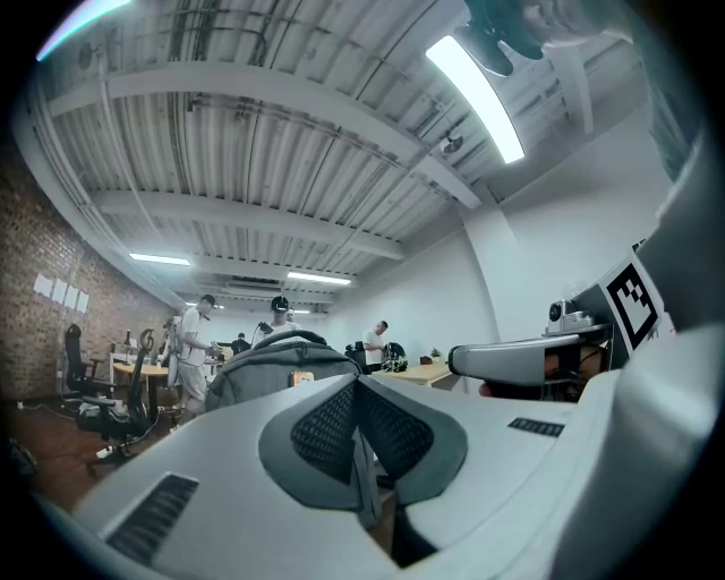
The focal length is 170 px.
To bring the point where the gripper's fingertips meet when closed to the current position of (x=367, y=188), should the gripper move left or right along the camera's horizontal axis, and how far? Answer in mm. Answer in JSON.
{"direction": "right", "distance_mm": 96}

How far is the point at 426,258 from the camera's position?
9.645 ft

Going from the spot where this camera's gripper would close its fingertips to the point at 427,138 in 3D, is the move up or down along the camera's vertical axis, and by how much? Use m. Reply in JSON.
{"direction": "up", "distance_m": 1.598}

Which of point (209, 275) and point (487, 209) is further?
point (209, 275)

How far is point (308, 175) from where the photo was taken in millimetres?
1743

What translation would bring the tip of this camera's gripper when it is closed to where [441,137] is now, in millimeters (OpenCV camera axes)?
(685, -1325, 987)

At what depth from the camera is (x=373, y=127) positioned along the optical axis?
41.01 inches

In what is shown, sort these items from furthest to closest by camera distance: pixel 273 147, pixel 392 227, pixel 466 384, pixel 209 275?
pixel 209 275, pixel 392 227, pixel 466 384, pixel 273 147

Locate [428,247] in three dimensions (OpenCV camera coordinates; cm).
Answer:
(122.1, -70.0, 286.4)

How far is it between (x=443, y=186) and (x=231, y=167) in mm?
2375

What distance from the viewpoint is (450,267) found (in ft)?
8.454

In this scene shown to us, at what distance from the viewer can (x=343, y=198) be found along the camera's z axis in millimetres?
2170

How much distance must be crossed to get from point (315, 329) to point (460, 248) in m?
4.930

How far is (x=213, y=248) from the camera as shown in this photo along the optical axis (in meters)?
2.637

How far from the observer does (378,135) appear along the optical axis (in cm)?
110.8

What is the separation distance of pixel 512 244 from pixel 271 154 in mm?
2928

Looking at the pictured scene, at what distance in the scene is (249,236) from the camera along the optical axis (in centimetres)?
256.1

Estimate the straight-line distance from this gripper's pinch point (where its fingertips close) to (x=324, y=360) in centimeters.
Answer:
22.8

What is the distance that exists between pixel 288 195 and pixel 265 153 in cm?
62.5

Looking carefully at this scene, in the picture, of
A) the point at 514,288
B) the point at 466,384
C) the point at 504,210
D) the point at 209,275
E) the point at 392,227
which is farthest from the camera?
the point at 209,275

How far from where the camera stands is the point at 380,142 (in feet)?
3.829

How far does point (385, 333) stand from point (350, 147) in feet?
10.799

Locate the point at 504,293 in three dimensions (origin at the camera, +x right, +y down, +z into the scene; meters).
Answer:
(1.748, 0.084, 1.705)

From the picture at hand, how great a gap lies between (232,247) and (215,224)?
670mm

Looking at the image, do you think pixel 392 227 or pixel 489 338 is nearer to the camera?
pixel 489 338

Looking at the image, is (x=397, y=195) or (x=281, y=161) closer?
(x=281, y=161)

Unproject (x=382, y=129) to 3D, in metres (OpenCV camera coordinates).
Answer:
(0.179, -1.243, 1.063)
